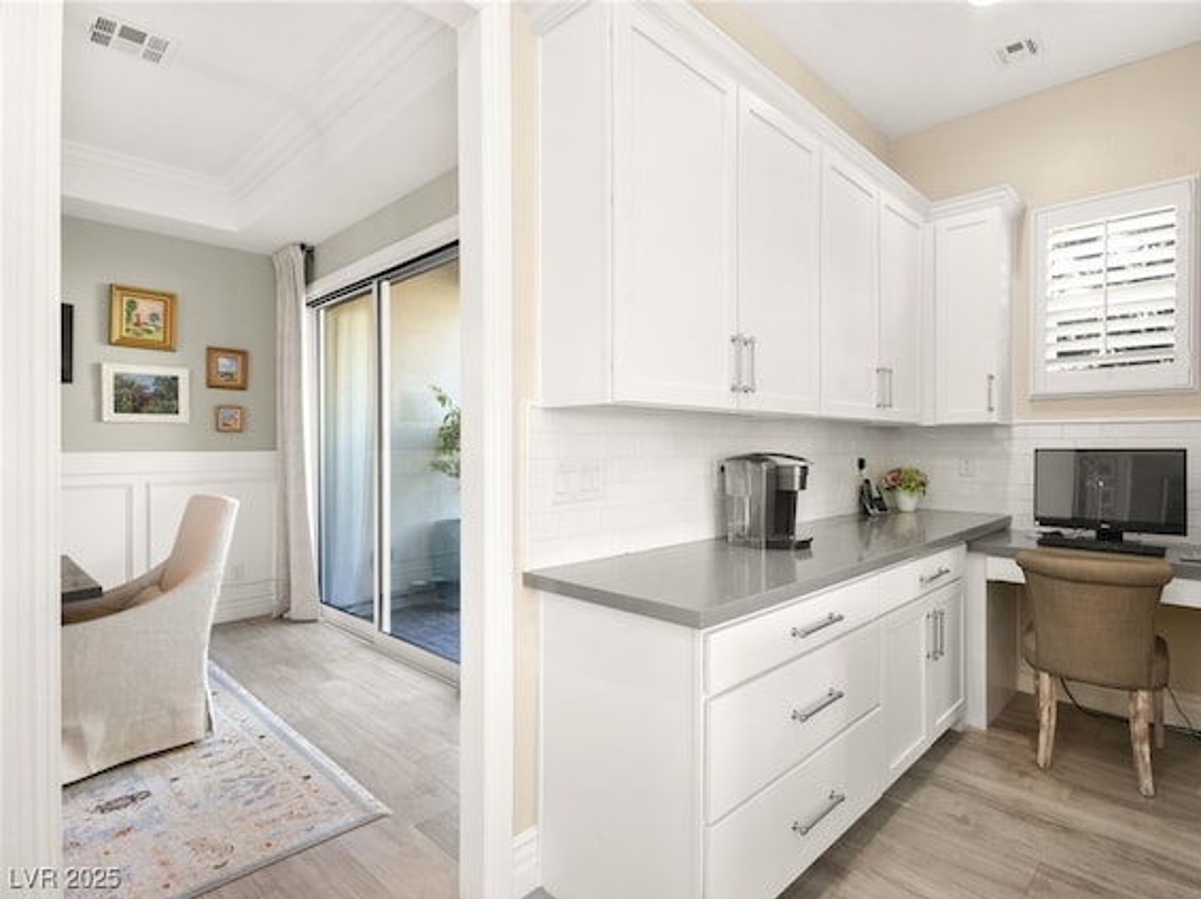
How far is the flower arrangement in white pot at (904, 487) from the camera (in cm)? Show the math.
Endpoints: (881, 482), (928, 482)
Real size ~ 24.8 cm
Size in pixels = 928 - 881 = 47 px
Focal length ~ 670 px
Depth = focal length * real size / size in pixels = 670 * 24.8 / 47 = 353.5 cm
